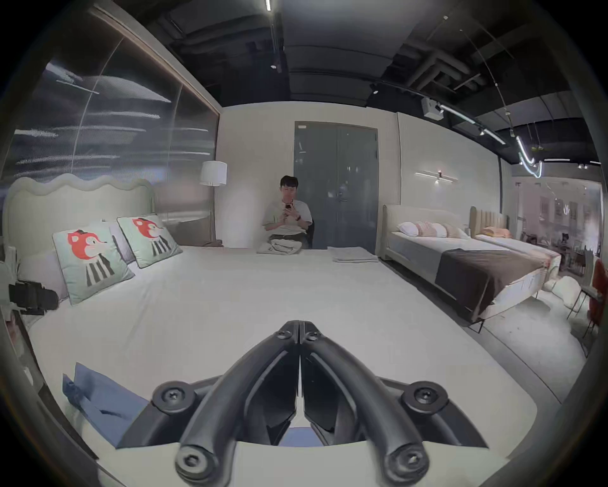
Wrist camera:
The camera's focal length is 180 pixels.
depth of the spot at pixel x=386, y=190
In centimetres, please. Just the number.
284
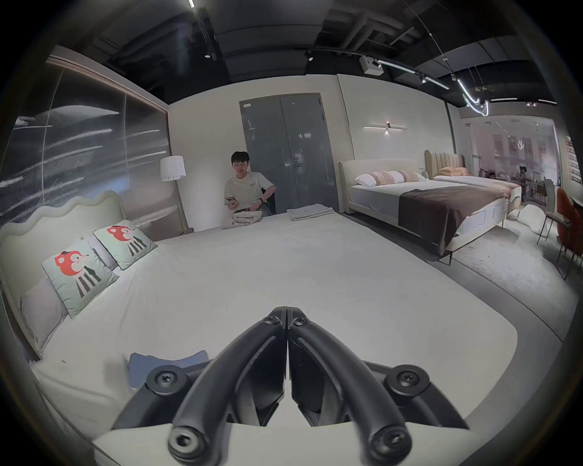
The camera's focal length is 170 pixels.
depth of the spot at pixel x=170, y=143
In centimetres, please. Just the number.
235
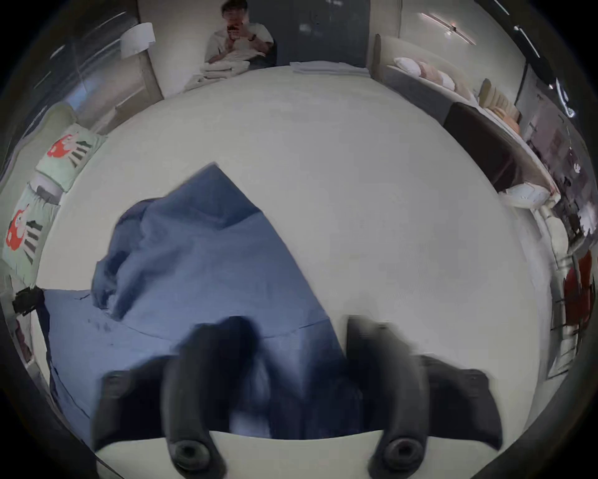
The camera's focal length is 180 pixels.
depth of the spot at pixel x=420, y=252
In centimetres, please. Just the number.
13
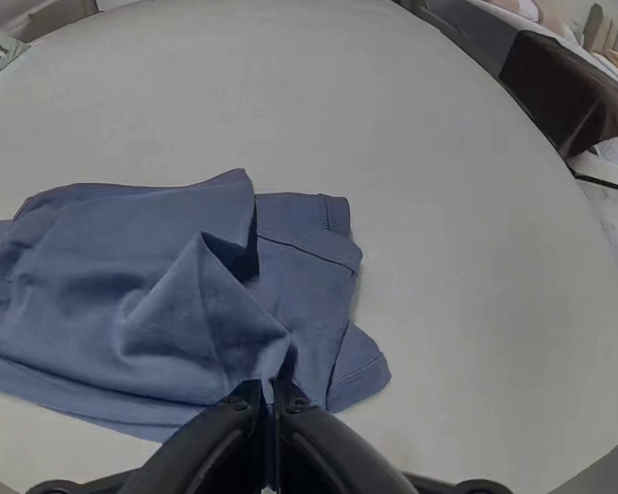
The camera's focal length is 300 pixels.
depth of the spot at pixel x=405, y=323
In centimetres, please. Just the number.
17
